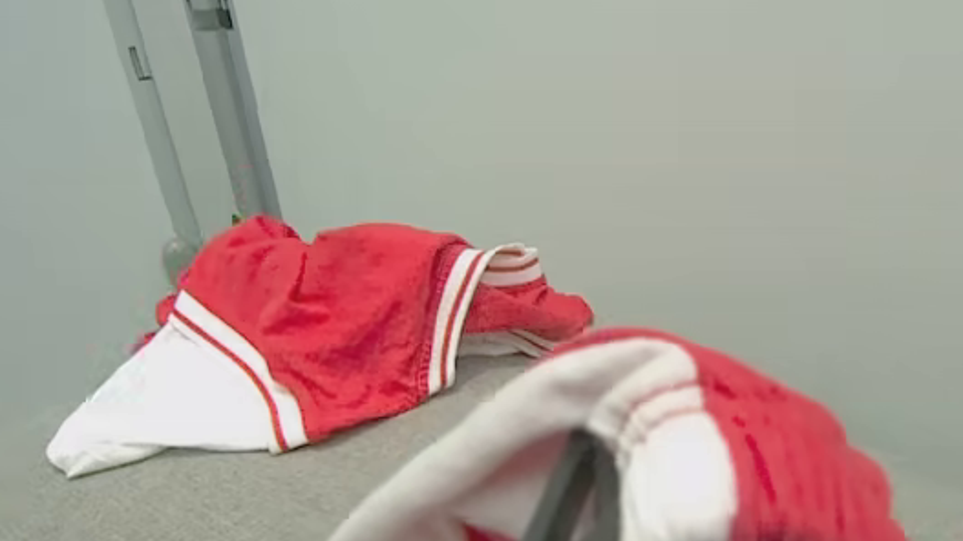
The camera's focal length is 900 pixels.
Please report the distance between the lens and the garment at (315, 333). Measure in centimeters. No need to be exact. 45 cm
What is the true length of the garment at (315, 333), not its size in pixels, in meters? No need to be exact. 0.25 m
